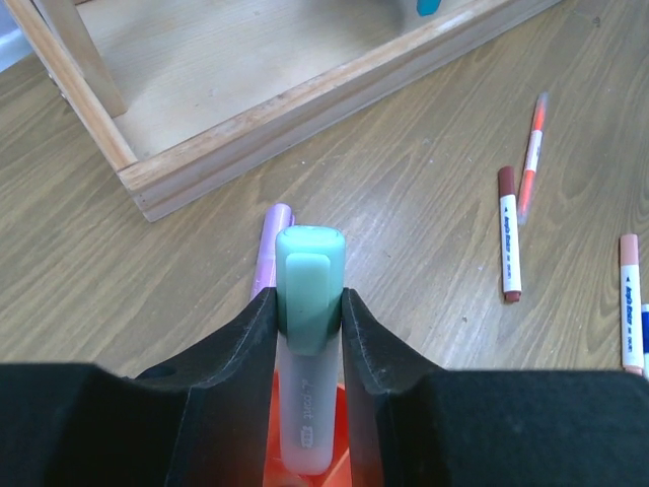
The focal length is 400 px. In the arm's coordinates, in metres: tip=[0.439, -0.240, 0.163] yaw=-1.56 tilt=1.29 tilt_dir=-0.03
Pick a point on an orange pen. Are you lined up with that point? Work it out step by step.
Orange pen: at (532, 157)
Going straight down, the gripper lands at: (310, 298)
Error right in the image ≈ 0.213 m
Error up in the image ≈ 0.178 m
Image right, in the arm's axes = (cos(yaw), sin(yaw)) = (cos(-1.56), sin(-1.56)) = (0.011, -1.000)
Image up, in the arm's axes = (-sin(yaw), cos(yaw)) = (1.000, 0.011)
Move = error right × image right + error up × image up = 0.213 × (0.011, -1.000) + 0.178 × (1.000, 0.011) = (0.180, -0.211) m
Target = tip + move = (0.439, -0.240) + (0.180, -0.211) = (0.619, -0.451) m
Distance to move = √(0.180² + (-0.211)²) = 0.277 m
Lined up (within 0.02 m)? 0.277 ≥ 0.02, so no
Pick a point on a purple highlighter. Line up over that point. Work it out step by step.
Purple highlighter: at (280, 217)
Going straight down, the gripper lands at: (310, 298)
Error right in the image ≈ -0.013 m
Error up in the image ≈ 0.094 m
Image right, in the arm's axes = (cos(yaw), sin(yaw)) = (cos(-1.56), sin(-1.56)) = (0.011, -1.000)
Image up, in the arm's axes = (-sin(yaw), cos(yaw)) = (1.000, 0.011)
Move = error right × image right + error up × image up = -0.013 × (0.011, -1.000) + 0.094 × (1.000, 0.011) = (0.094, 0.014) m
Target = tip + move = (0.439, -0.240) + (0.094, 0.014) = (0.533, -0.226) m
Distance to move = √(0.094² + 0.014²) = 0.095 m
Already lined up (within 0.02 m)? 0.095 ≥ 0.02, so no
